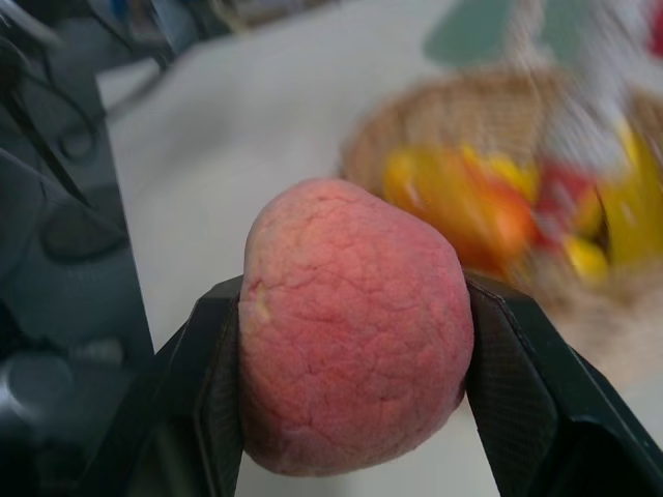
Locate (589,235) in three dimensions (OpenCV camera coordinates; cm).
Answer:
(15.1, -0.7, 23.1)

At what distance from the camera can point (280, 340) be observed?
0.068 m

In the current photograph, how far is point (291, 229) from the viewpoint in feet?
0.247

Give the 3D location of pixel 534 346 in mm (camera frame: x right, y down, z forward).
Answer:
(33, 16, 64)

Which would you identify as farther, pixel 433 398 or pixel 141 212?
pixel 141 212

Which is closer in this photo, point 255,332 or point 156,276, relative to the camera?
point 255,332

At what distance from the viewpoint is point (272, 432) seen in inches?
2.67

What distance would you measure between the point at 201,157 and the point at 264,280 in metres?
0.421

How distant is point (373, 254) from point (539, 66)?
0.292m

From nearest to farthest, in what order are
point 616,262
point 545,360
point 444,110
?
point 545,360 → point 616,262 → point 444,110

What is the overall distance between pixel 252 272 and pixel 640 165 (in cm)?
26.2

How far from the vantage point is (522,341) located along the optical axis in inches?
2.56

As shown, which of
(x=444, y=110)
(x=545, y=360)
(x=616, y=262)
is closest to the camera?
(x=545, y=360)

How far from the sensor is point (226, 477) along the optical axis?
0.062 meters

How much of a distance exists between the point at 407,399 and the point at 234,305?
35 mm

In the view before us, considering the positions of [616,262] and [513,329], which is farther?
[616,262]

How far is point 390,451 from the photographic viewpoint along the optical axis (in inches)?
2.88

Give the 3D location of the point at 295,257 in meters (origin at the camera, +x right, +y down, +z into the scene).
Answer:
(-0.005, 0.002, 0.072)

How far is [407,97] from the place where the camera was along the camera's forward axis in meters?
0.307

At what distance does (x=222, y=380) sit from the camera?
0.062 meters

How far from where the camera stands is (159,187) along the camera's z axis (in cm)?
43.8

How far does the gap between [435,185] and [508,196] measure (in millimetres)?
40
